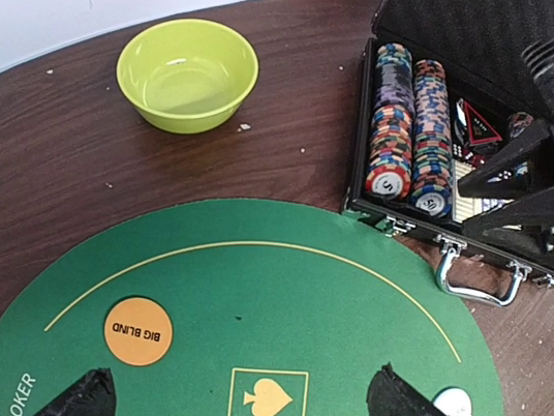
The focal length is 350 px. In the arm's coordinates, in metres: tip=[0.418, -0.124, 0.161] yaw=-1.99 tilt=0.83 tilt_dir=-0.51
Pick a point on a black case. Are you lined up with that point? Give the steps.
Black case: at (466, 12)
Where the gripper would land if lowered straight down: (222, 367)
Offset right in the image ≈ 0.243 m
Offset up in the image ≈ 0.314 m
Image right, in the arm's axes = (cos(yaw), sin(yaw)) = (cos(-1.99), sin(-1.99)) = (-0.407, -0.913)
Image up, in the arm's axes = (-sin(yaw), cos(yaw)) = (0.913, -0.407)
Move = offset right × image right + offset up × image up = 0.243 × (-0.407, -0.913) + 0.314 × (0.913, -0.407) = (0.188, -0.350) m
New position = tip + move = (0.418, -0.124) + (0.188, -0.350) = (0.606, -0.474) m
Length of the move = √(0.188² + (-0.350)²) = 0.397 m
Lined up (within 0.02 m)? 0.397 ≥ 0.02, so no
